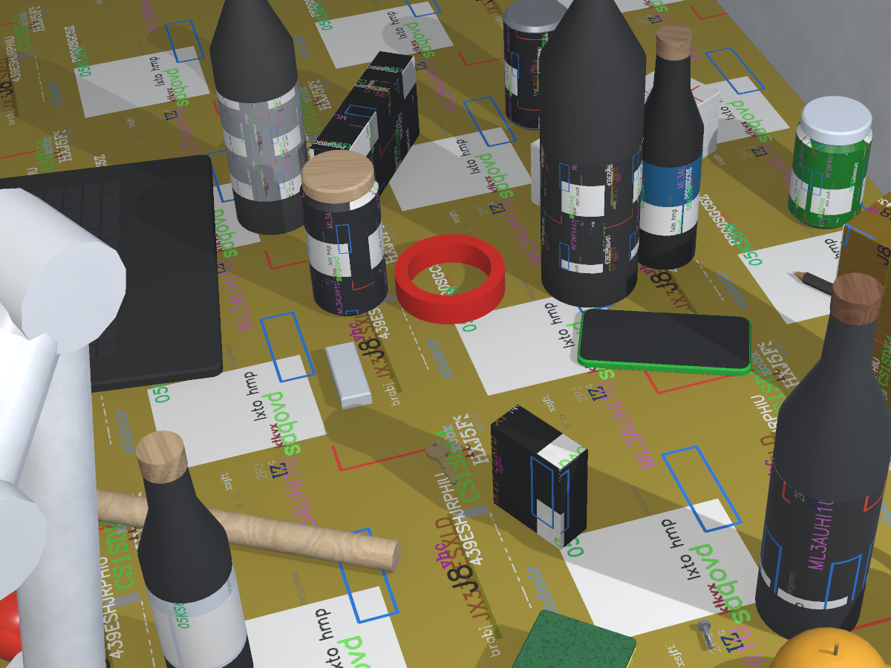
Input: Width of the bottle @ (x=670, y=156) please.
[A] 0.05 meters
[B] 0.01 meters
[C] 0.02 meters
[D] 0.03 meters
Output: [A] 0.05 meters
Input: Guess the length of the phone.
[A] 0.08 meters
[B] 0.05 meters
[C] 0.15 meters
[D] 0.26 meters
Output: [C] 0.15 meters
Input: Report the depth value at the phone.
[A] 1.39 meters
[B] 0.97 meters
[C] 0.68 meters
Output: [A] 1.39 meters
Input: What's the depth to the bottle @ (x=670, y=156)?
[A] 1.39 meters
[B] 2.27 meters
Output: [A] 1.39 meters
